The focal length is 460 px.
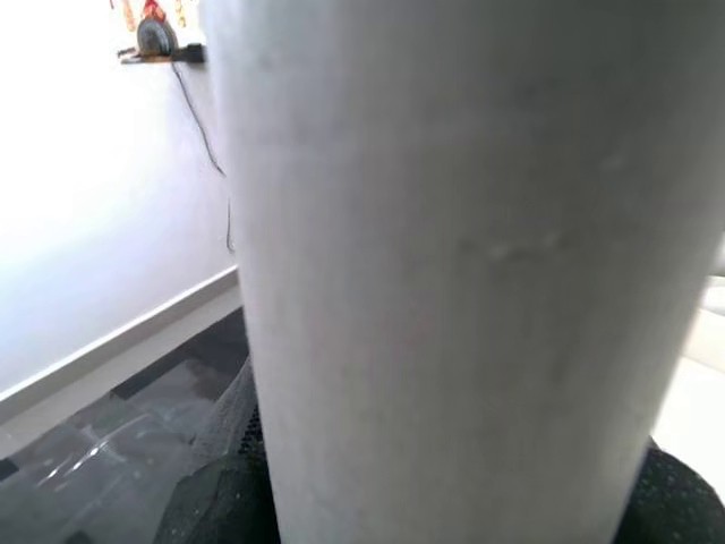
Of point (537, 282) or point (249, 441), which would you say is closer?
point (537, 282)

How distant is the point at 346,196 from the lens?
4.5cm

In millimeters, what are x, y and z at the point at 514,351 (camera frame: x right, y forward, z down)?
(16, 48, 8)

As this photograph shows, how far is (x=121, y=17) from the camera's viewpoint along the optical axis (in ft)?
3.74

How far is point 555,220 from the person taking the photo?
4.3cm

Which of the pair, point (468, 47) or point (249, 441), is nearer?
point (468, 47)

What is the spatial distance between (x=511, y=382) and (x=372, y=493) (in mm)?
24

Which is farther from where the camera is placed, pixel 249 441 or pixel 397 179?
pixel 249 441

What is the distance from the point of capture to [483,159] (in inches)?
1.61

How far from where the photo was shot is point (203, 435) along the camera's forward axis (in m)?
0.07

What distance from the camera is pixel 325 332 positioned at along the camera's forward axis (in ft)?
0.17

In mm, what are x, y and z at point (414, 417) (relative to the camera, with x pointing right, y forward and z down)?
(6, 52, 17)

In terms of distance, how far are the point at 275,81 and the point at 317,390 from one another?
0.04 m

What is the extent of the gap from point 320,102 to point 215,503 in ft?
0.17

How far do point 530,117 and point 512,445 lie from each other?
0.119 feet

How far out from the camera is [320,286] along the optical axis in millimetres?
49

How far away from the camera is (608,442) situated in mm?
57

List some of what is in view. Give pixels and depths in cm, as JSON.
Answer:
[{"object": "leg", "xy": [453, 261], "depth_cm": 4.4}]
